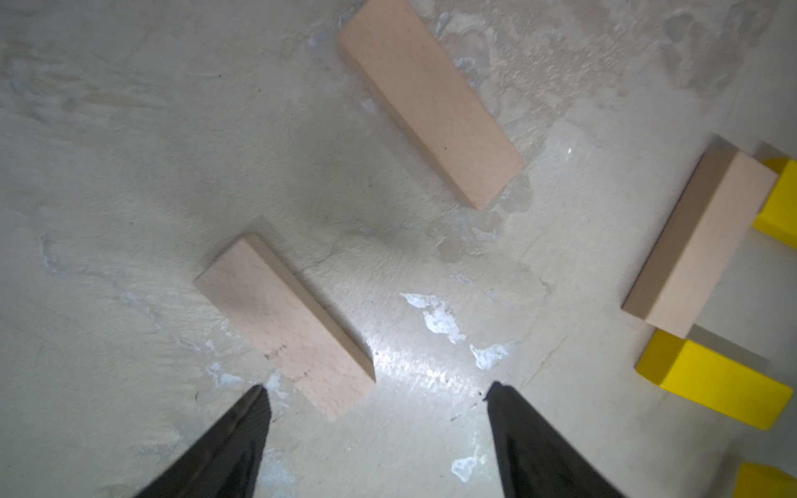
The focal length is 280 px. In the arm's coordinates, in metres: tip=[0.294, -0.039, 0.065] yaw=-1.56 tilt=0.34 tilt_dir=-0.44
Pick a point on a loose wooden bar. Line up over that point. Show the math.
Loose wooden bar: at (283, 327)
Going straight down, the gripper lands at: (374, 329)
Gap right in the image ≈ -0.042 m
Gap up in the image ≈ 0.009 m
Image right, in the arm's axes = (cos(yaw), sin(yaw)) = (cos(-1.56), sin(-1.56)) = (0.011, -1.000)
Image up, in the arm's axes = (-sin(yaw), cos(yaw)) = (1.000, 0.011)
Move = gap right * image right + gap up * image up = -0.042 * (0.011, -1.000) + 0.009 * (1.000, 0.011) = (0.009, 0.042) m
New position = tip + move = (0.294, -0.039) + (0.009, 0.042) = (0.303, 0.003) m
Length of the move = sqrt(0.009^2 + 0.042^2) = 0.043 m
Lined up before moving (within 0.02 m)? 0.043 >= 0.02, so no
